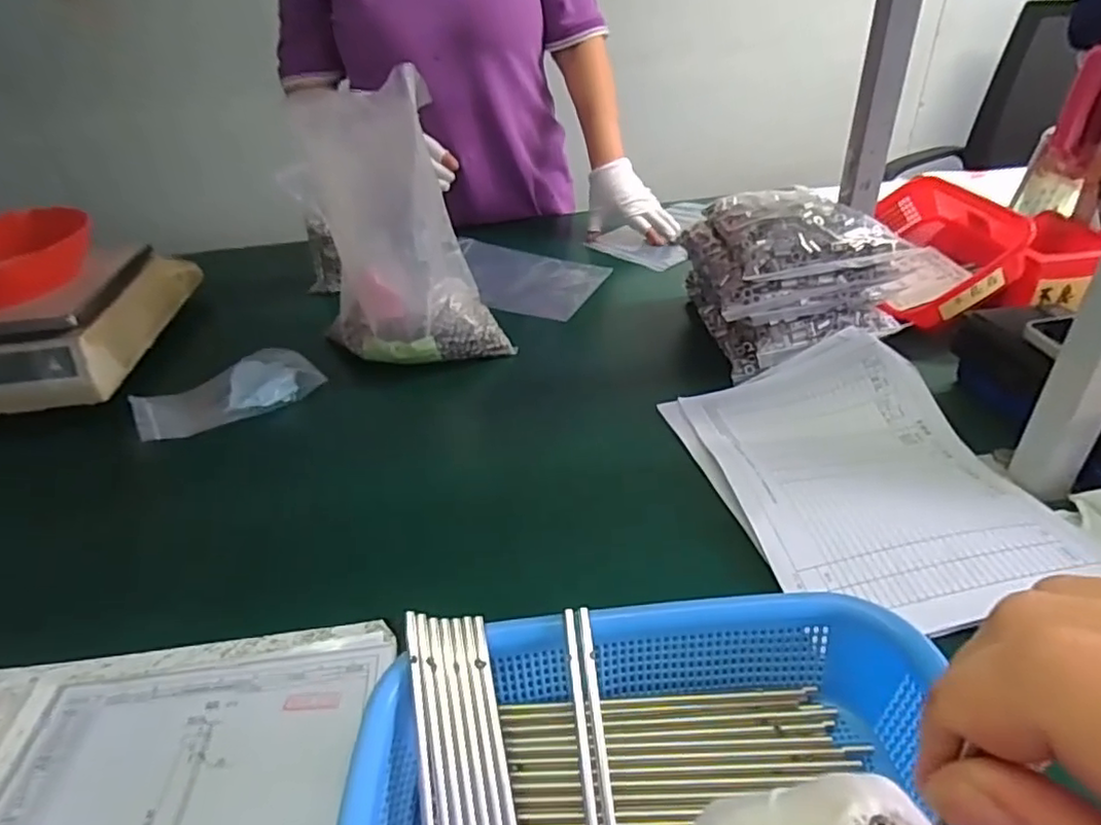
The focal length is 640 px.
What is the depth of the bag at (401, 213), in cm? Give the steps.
Edge pixels: (341, 90), (424, 363)
True size ~ 31.7 cm
Size in pixels = sqrt((424 - 341)**2 + (363 - 90)**2) = 285 px
Distance from the camera = focal length * true size / size in pixels = 640 * 31.7 / 285 = 71.2 cm
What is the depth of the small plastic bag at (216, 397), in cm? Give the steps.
Edge pixels: (135, 426), (312, 364)
True size ~ 20.2 cm
Size in pixels = sqrt((312 - 135)**2 + (426 - 364)**2) = 188 px
Distance from the camera = focal length * true size / size in pixels = 640 * 20.2 / 188 = 68.8 cm
